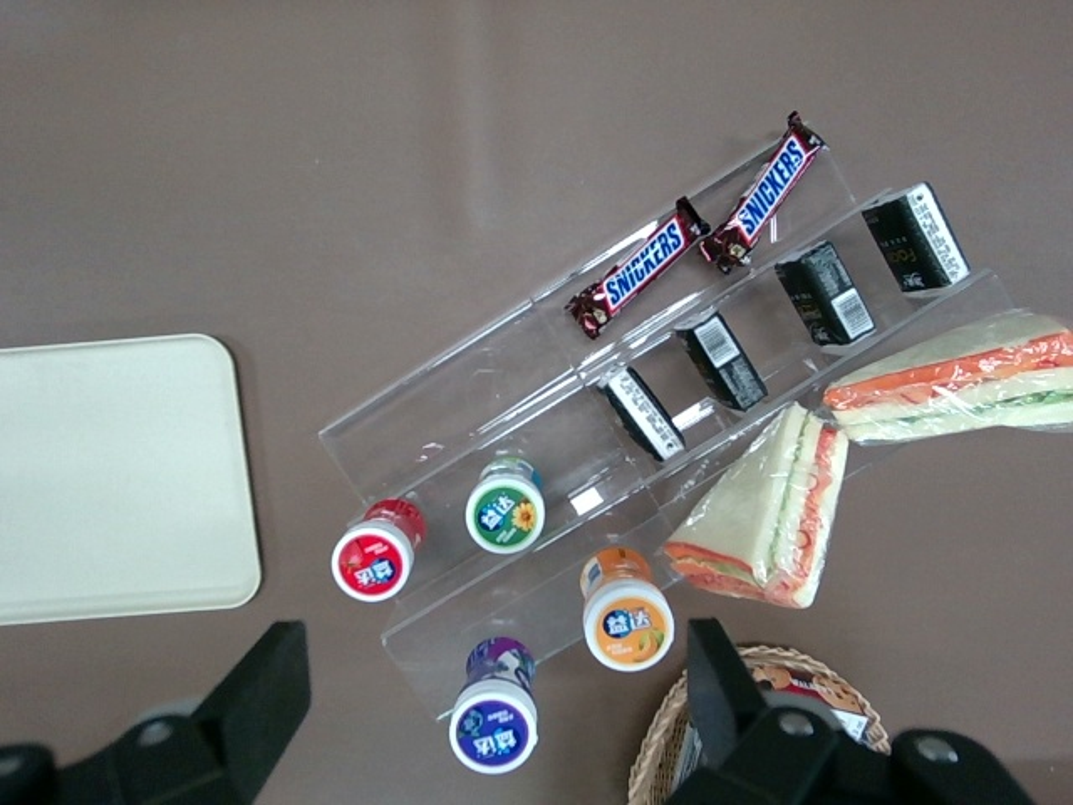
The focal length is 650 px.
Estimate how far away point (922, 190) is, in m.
0.45
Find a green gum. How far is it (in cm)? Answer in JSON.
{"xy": [507, 512], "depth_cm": 44.9}
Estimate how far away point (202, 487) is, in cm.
61.6
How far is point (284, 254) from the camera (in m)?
0.60
